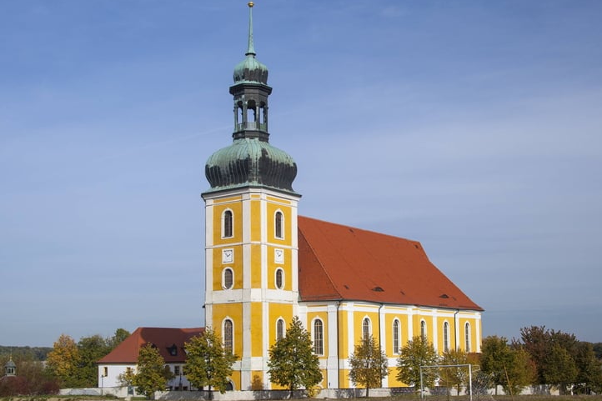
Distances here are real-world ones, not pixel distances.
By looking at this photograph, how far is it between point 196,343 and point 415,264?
2664 centimetres

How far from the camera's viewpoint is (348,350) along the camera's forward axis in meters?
59.9

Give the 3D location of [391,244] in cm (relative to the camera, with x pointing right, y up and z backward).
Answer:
(769, -376, -7553)

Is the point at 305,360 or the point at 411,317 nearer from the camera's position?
the point at 305,360

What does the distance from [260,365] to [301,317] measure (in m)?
5.48

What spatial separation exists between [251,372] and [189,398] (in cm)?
420

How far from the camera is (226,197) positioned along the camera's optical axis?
59632 millimetres

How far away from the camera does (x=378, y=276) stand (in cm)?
6742

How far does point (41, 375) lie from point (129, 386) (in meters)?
11.5

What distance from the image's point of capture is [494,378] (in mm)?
60091

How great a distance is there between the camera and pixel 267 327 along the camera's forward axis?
189ft

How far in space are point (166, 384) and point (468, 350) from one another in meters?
29.8

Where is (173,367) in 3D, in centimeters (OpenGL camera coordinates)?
(-1035, -1358, -7239)

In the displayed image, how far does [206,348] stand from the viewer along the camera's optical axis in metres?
55.2

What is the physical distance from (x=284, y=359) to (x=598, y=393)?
90.7ft

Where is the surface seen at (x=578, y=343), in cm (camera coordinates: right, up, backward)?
(2167, -1115, -6945)

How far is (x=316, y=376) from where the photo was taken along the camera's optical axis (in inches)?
2166

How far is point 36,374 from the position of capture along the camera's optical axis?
241 feet

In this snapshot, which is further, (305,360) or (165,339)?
(165,339)

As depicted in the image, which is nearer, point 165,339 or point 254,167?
point 254,167

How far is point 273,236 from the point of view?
5943 cm
